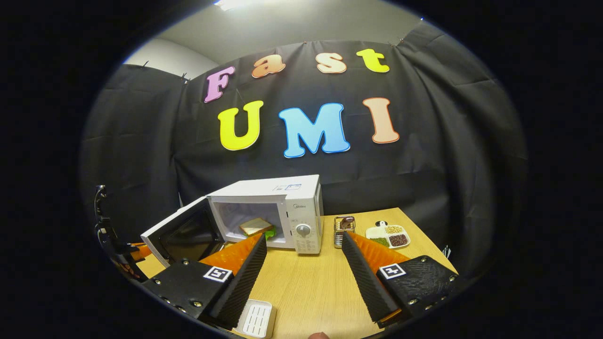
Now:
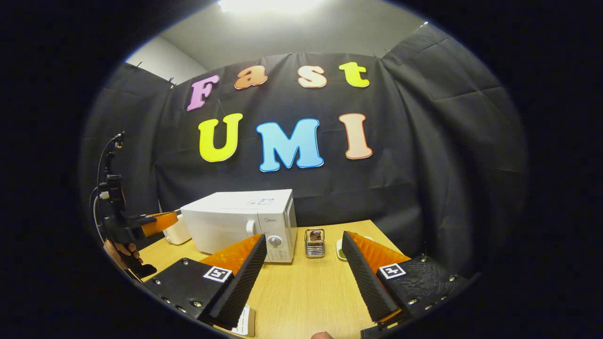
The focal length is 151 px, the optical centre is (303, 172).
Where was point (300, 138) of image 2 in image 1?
[324, 123]
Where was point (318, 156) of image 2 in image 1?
[344, 140]
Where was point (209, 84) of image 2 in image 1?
[225, 75]
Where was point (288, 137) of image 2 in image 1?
[312, 122]
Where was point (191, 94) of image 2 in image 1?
[207, 87]
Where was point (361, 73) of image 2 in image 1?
[379, 59]
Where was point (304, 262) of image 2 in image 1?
[332, 253]
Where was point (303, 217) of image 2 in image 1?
[330, 205]
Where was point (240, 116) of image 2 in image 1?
[261, 103]
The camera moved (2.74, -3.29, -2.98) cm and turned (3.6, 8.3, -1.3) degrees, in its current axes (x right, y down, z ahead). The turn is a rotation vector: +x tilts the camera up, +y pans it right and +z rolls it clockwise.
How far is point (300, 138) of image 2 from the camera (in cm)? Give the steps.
Match in image 1: (324, 123)
Lens distortion: too large to triangulate
Estimated depth ≈ 80.8 cm
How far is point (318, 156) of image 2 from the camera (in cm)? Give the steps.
Match in image 1: (344, 140)
Lens distortion: small
Without the rotation = (344, 140) rotated by (-3.6, -8.3, 1.3) degrees = (322, 151)
Shift in y = 151 − 156 = -5 px, too small to triangulate
Estimated depth ≈ 81.0 cm
